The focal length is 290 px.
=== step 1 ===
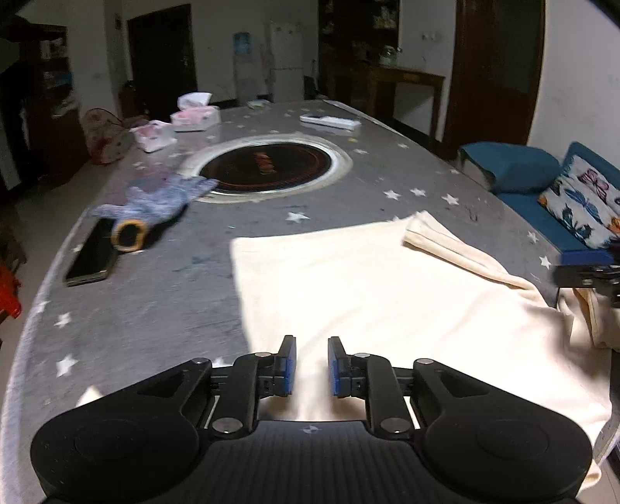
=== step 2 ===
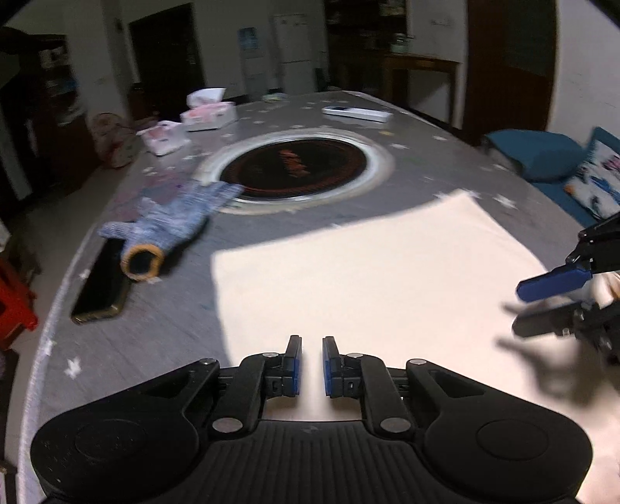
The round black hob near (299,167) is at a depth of 41 centimetres.
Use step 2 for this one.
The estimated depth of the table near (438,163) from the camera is 39 centimetres.
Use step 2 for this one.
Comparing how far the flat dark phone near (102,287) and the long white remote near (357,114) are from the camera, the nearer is the flat dark phone.
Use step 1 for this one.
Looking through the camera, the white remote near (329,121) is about 64 centimetres away.
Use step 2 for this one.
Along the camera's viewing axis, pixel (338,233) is 27 centimetres out.
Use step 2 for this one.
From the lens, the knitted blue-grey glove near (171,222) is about 30 centimetres away.
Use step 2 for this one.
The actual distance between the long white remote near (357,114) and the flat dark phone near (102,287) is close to 59 centimetres.
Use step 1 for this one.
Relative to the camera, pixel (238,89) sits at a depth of 386 centimetres.
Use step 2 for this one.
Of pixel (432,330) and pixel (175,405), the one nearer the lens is pixel (175,405).
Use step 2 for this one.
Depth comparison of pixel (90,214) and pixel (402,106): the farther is pixel (402,106).
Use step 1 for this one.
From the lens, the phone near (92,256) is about 28 centimetres away.
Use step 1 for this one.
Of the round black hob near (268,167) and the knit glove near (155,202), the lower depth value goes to the knit glove.
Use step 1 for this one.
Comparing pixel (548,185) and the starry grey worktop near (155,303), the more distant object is pixel (548,185).
